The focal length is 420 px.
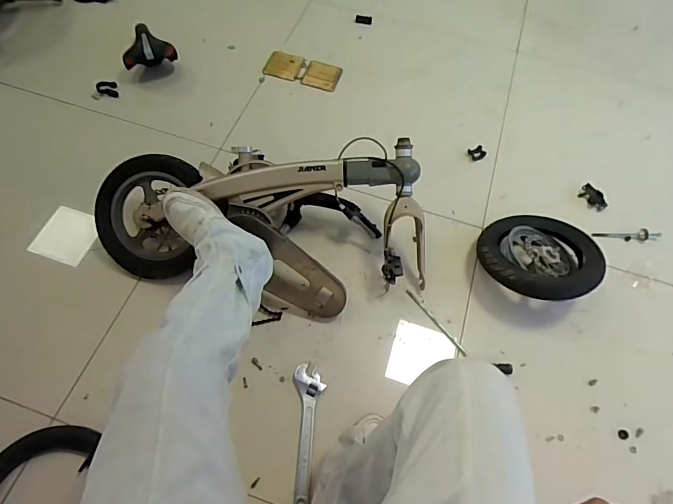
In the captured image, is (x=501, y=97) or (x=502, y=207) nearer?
(x=502, y=207)

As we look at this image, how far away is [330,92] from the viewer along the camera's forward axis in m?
1.395

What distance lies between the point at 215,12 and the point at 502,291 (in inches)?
58.54

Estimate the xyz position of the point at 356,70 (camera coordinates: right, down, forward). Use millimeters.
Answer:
(69, -615, 1439)

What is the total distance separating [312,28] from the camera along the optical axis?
1.573m

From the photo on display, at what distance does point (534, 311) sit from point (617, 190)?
486 mm

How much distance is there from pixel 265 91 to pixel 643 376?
1.321m

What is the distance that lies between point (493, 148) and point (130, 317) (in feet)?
3.693

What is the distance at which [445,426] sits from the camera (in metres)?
0.460

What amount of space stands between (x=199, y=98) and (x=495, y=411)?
132.1 centimetres

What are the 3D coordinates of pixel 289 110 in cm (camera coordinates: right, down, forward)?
(-14.8, -44.8, 134.6)

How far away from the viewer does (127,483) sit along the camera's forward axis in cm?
39.1

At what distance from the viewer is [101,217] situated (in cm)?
105.0

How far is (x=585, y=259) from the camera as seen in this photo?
1039mm

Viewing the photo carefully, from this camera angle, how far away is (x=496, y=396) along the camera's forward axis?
47.9cm

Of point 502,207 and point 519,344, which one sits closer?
point 519,344

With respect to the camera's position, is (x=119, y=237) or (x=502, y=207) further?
(x=502, y=207)

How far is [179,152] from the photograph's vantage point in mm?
1290

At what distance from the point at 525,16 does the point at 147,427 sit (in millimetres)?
1880

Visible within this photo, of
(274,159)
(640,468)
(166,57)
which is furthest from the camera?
(166,57)

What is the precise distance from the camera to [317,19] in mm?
1598

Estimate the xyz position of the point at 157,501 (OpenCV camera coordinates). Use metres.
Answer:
(-0.164, 0.228, 0.389)

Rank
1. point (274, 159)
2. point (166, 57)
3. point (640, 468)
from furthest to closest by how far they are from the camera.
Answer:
point (166, 57)
point (274, 159)
point (640, 468)
